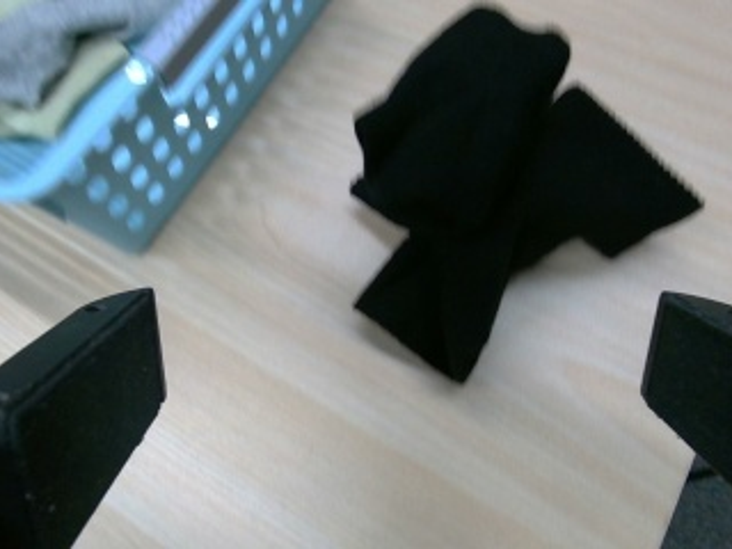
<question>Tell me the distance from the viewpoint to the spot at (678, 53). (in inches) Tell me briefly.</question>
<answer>That's 9.9 in.</answer>
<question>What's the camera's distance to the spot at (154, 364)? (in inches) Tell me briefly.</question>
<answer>The camera is 3.4 in from the spot at (154, 364).</answer>
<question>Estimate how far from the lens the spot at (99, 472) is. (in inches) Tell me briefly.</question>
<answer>The camera is 2.7 in from the spot at (99, 472).</answer>
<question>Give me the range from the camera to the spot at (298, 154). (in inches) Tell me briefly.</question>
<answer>It's 9.8 in away.</answer>
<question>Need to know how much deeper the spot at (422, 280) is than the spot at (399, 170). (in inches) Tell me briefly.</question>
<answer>1.9 in.</answer>
